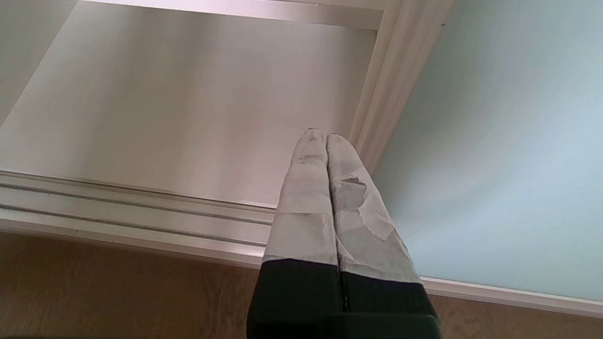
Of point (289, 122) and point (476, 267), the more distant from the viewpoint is point (289, 122).
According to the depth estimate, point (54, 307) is 27.6 inches from the camera.
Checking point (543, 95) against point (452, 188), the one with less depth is point (543, 95).
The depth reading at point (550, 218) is 14.3 inches.
